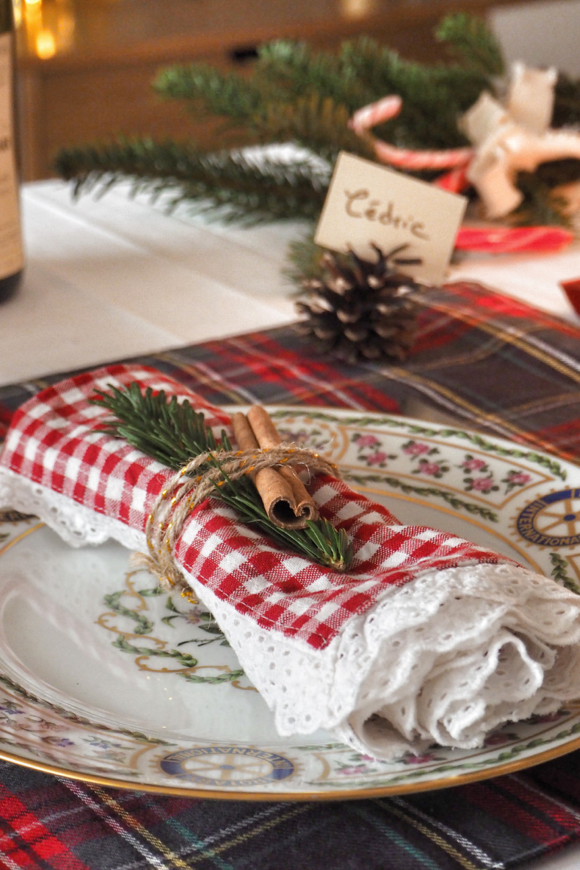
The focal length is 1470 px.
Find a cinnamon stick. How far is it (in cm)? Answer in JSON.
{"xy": [276, 483], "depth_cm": 58.3}
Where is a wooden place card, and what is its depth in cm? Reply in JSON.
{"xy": [389, 216], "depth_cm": 87.4}
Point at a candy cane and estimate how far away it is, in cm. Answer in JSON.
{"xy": [404, 153], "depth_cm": 101.9}
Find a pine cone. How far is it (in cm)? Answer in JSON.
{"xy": [361, 307], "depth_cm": 83.6}
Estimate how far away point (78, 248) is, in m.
1.060
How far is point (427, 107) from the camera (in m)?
1.095
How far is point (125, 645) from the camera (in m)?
0.594
